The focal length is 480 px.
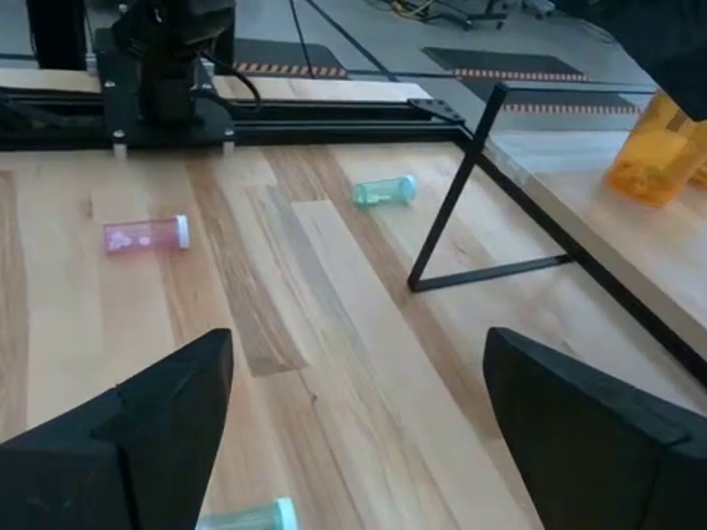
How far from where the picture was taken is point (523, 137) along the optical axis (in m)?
0.33

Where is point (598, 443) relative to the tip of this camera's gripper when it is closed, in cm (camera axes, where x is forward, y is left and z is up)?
(-3.8, -3.4, -0.7)

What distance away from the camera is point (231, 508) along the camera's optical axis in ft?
0.81

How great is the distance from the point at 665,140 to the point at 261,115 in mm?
407

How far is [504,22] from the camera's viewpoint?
4.81m

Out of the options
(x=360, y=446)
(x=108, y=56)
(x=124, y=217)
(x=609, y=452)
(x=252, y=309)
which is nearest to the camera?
(x=609, y=452)

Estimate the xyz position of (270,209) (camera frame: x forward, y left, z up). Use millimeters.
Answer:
(447, 80, 52)

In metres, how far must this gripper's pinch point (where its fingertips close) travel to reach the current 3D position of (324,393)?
0.22

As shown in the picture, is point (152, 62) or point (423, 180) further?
point (423, 180)

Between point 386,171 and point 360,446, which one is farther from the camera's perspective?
point 386,171

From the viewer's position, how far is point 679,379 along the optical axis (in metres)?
0.42

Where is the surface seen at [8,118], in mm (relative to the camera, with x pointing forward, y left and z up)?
(401, 311, 132)

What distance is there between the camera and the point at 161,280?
350 millimetres

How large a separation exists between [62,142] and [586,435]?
0.50 m

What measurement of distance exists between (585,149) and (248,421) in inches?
11.37

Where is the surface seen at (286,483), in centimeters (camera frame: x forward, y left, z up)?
(26.6, 3.8, -12.5)

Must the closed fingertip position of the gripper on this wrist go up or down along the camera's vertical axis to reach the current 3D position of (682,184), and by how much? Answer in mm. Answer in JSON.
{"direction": "up", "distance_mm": 68}

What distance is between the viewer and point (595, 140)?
0.36 meters

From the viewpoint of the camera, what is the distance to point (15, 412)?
252 millimetres

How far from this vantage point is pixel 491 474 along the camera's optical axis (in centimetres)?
30.4

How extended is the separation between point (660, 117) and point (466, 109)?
2.86m

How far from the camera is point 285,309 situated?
36.1 cm

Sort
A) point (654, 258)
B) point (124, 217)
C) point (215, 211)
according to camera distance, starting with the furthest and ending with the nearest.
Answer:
point (215, 211) > point (124, 217) > point (654, 258)

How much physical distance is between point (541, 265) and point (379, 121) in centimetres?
26.5

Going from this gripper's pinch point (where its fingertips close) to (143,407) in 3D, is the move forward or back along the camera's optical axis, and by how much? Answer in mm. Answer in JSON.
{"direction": "back", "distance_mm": 45}

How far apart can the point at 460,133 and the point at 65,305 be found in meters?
0.51

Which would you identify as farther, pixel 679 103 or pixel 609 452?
pixel 679 103
